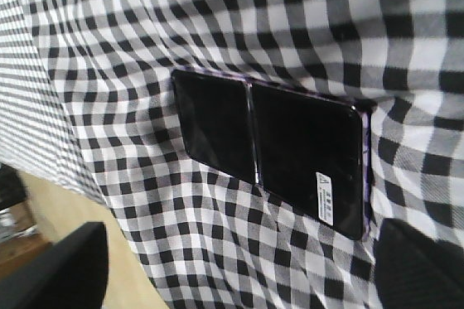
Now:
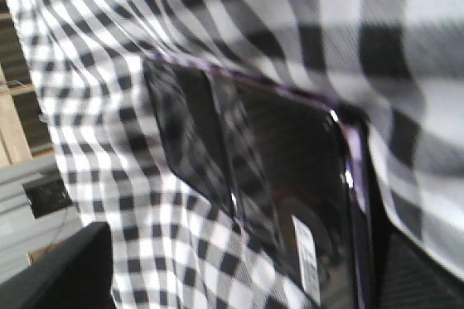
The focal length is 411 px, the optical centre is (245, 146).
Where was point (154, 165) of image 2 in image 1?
[174, 153]
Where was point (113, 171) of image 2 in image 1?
[139, 160]
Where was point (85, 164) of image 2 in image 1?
[112, 155]
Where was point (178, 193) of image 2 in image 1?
[197, 173]
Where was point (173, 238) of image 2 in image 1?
[196, 207]
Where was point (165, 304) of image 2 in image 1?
[190, 259]
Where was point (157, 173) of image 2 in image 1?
[175, 159]
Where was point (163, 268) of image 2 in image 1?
[187, 232]
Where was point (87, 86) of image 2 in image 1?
[115, 91]
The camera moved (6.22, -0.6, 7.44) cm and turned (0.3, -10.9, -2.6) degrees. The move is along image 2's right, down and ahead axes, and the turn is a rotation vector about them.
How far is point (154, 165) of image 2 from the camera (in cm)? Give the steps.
Match in image 1: (174, 153)
Lens distortion: small
With the camera's turn undone = (174, 153) rotated by (-0.3, 10.9, 2.6) degrees = (253, 154)
Shift in x = 253 - 154 = 99 px
Pixels from centre = 253 - 245 = 8 px
Depth = (focal length · move right - pixels from centre · move ahead) / shift = (411 · 6.22 - 8 · 7.44) / 99 = (2556.42 - 59.52) / 99 = 2496.9 / 99 = 25.2 cm
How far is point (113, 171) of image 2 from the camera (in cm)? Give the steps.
Match in image 1: (139, 160)
Lens distortion: small
With the camera's turn undone = (139, 160) rotated by (-0.3, 10.9, 2.6) degrees = (219, 159)
Shift in x = 219 - 113 = 106 px
Pixels from centre = 219 - 245 = -26 px
Depth = (focal length · move right - pixels from centre · move ahead) / shift = (411 · 6.22 - (-26) · 7.44) / 106 = (2556.42 - (-193.44)) / 106 = 2749.86 / 106 = 25.9 cm
